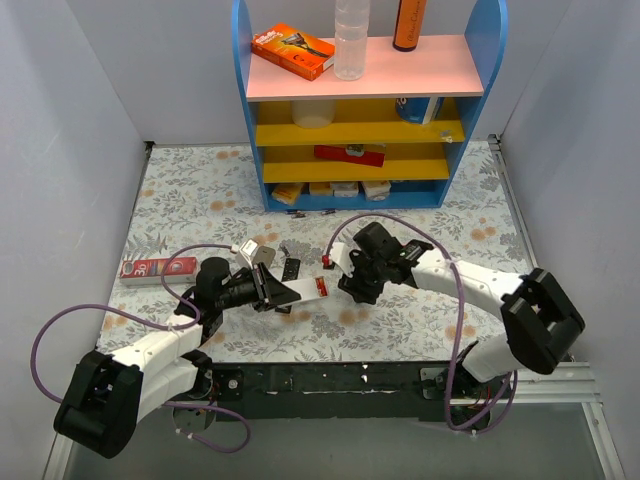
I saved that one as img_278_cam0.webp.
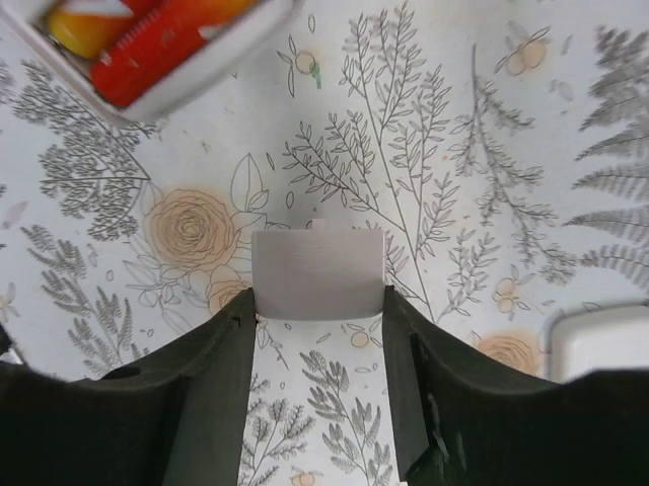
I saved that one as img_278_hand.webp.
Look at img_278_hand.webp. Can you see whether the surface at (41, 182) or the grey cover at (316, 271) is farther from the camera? That would be the surface at (41, 182).
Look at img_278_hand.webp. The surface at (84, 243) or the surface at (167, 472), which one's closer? The surface at (167, 472), by the look of it.
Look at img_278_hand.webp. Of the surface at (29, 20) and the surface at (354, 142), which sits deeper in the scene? The surface at (354, 142) lies farther out.
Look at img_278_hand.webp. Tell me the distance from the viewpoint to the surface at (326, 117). Maybe 168 millimeters.
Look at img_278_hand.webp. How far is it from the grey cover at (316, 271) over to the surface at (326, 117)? 67 millimeters or so.
